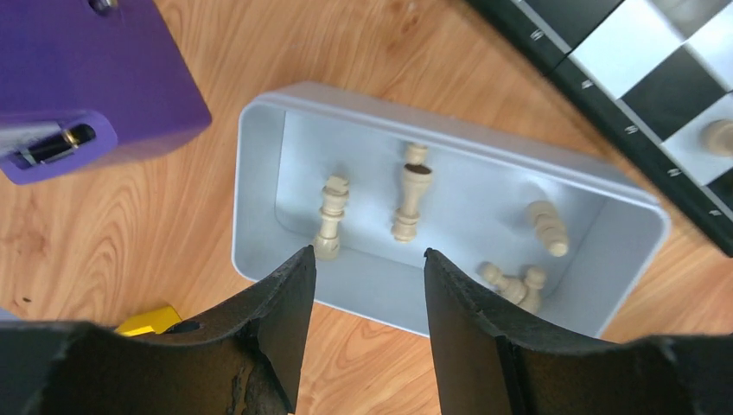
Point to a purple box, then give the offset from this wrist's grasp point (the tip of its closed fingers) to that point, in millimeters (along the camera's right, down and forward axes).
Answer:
(77, 77), offset (-128, -76, 13)

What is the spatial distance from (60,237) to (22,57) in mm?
208

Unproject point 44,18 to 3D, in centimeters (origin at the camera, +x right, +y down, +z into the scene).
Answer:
(-13.8, -8.1, 15.6)

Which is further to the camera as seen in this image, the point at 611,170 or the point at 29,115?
the point at 611,170

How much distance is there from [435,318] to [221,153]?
7.21 inches

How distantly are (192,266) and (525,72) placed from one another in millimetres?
264

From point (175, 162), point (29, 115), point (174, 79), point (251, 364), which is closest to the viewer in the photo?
point (251, 364)

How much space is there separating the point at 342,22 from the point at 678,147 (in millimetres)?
177

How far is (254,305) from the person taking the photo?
8.7 centimetres

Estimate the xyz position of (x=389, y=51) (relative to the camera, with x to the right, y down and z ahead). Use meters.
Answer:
(0.009, -0.085, 0.198)

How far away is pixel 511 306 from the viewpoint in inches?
3.57

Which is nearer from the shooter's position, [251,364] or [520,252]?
[251,364]

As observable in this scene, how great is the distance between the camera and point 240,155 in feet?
0.558

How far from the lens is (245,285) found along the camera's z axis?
28.5cm

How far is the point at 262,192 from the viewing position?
21.6cm

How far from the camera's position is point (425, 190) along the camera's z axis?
213 mm

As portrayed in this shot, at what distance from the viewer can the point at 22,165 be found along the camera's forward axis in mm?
194

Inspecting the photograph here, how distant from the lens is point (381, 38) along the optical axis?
0.643ft
